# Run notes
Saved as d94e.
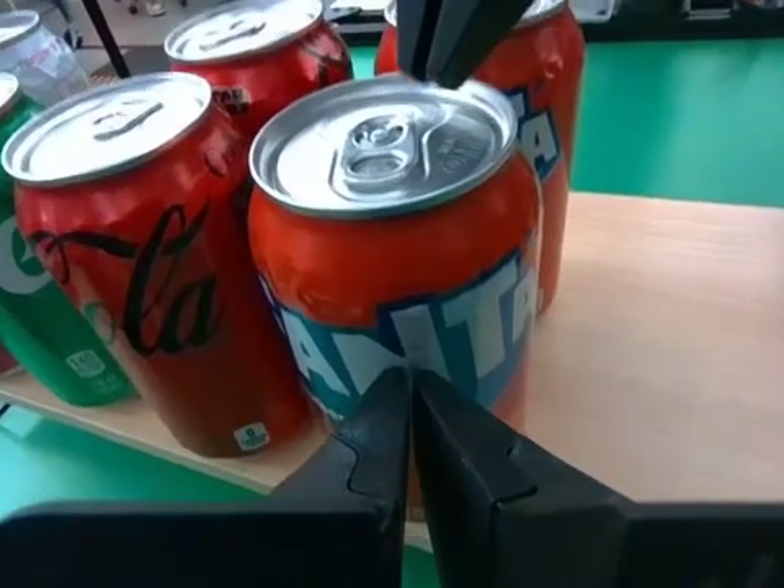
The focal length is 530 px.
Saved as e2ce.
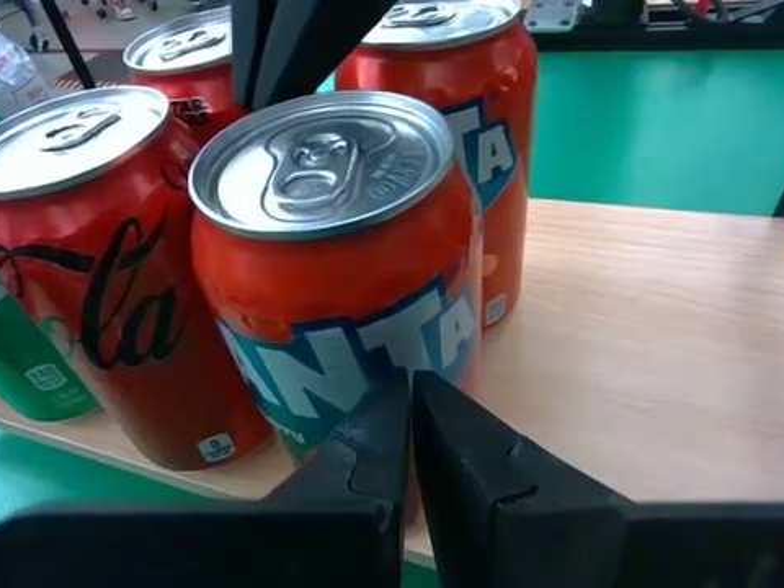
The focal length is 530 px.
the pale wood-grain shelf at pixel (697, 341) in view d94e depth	7.9 in
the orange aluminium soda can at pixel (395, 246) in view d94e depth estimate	3.7 in
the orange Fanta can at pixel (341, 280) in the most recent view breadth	2.3 in
